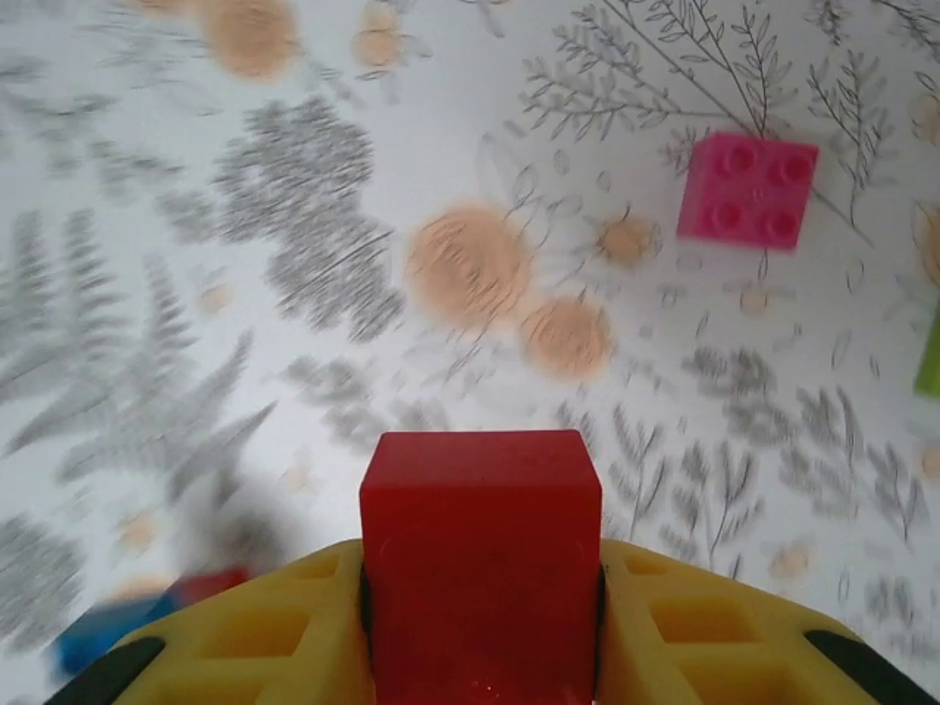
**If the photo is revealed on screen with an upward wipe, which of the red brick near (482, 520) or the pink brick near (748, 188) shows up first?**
The red brick

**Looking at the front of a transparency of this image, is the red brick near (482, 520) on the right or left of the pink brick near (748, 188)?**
Left

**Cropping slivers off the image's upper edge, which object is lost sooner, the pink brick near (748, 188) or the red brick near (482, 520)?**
The pink brick

